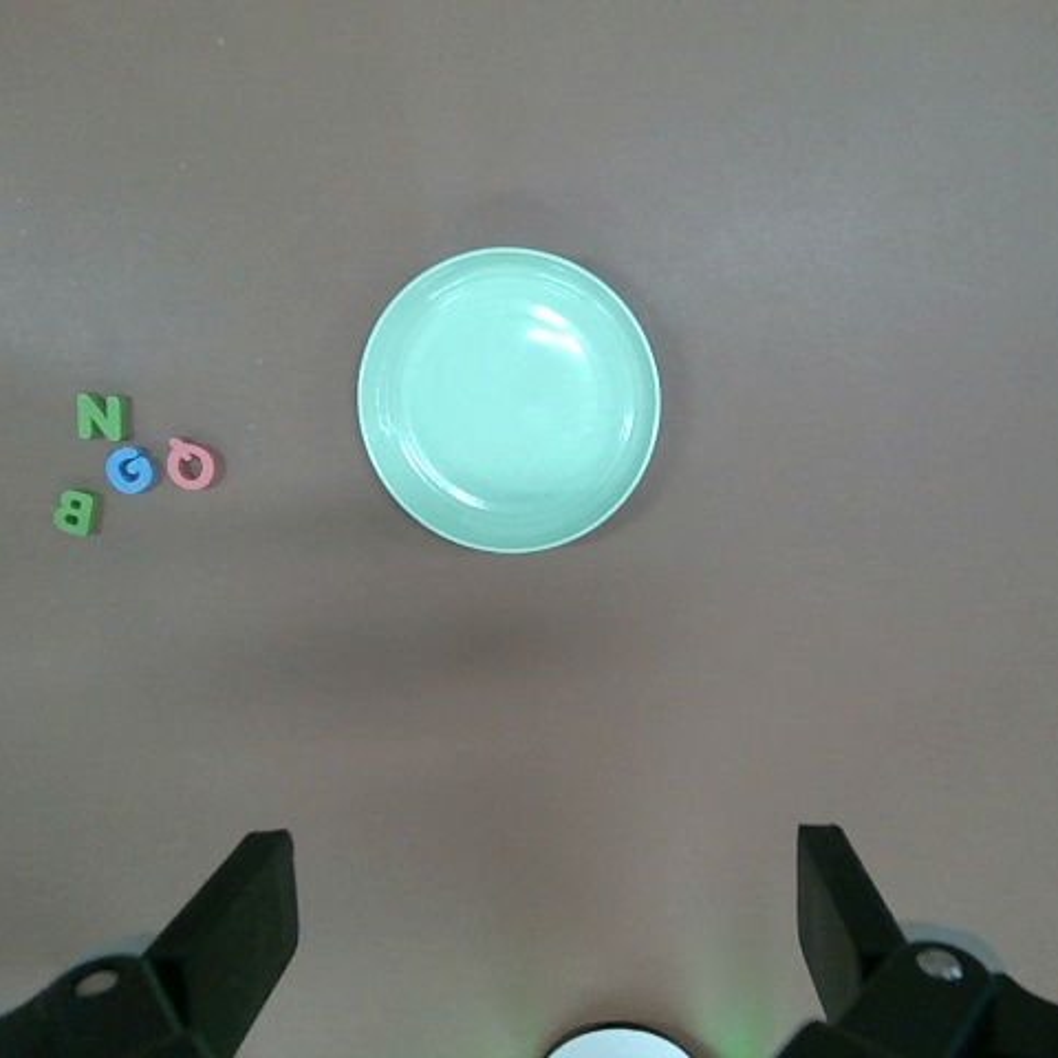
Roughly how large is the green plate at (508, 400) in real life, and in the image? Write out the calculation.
Physical size ≈ 20.0 cm
Edges: (509, 247), (509, 554)
Apparent size = 554 - 247 = 307 px
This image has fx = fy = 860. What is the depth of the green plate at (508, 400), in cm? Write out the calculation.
Depth = focal length · physical size / apparent size = 860 · 20.0 / 307 = 56.0 cm
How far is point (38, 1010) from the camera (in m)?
0.100
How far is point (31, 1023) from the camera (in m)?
0.098
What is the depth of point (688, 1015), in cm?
67.4
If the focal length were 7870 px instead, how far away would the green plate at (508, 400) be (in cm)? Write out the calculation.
Depth = focal length · physical size / apparent size = 7870 · 20.0 / 307 = 512.7 cm
